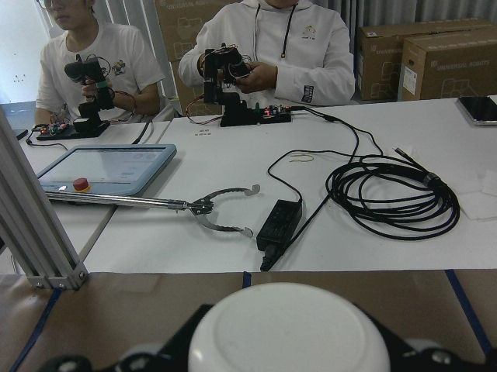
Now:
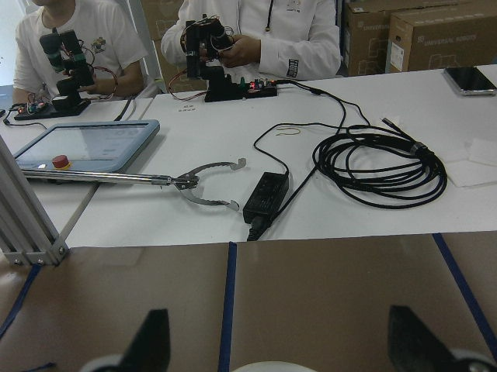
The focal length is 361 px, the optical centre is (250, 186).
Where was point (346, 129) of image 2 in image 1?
[359, 158]
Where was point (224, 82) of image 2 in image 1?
[240, 108]
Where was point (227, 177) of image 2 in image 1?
[241, 203]
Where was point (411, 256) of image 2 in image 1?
[424, 293]
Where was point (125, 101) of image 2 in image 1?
[143, 124]
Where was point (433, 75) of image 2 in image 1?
[446, 104]
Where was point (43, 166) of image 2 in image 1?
[64, 188]
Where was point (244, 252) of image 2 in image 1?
[257, 283]
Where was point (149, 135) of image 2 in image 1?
[166, 159]
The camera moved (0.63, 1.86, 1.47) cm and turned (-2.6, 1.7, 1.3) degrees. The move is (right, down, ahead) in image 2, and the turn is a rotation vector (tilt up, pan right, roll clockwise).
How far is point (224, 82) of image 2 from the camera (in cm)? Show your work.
Match in image 1: (240, 108)
Lens distortion: small
With the camera's turn undone = (240, 108) rotated by (2.6, -1.7, -1.3) degrees = (227, 91)
Disparity in y = 91 − 82 = 9 px, too small to triangulate
Depth ≈ 98.1 cm
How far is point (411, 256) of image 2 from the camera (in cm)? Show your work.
Match in image 1: (424, 293)
Lens distortion: small
With the camera's turn undone = (424, 293) rotated by (2.6, -1.7, -1.3) degrees = (411, 270)
Disparity in y = 270 − 256 = 14 px
Pixels from centre = 270 − 186 = 84 px
Depth = (focal length × move down − pixels from centre × move ahead) / disparity = (361 × 1.86 − 84 × 1.47) / 14 = (671.46 − 123.48) / 14 = 547.98 / 14 = 39.1 cm
